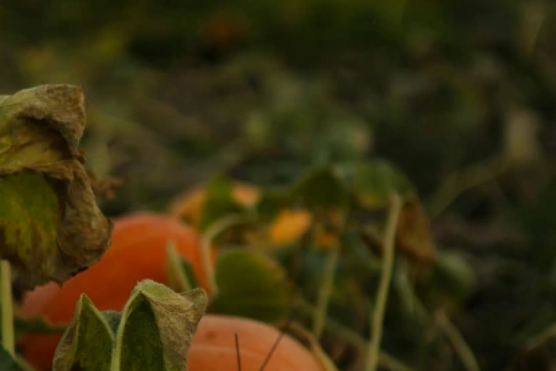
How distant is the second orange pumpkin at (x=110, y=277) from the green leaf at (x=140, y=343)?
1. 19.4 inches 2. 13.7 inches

1

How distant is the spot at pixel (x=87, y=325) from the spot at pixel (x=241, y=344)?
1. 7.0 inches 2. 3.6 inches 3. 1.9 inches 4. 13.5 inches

4

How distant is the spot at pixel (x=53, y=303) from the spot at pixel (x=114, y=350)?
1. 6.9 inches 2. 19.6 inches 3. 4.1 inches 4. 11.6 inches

2

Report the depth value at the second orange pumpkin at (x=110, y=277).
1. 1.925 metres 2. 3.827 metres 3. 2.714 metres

1

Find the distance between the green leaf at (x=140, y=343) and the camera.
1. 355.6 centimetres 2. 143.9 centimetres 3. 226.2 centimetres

2

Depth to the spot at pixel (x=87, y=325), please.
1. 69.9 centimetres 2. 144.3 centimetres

2

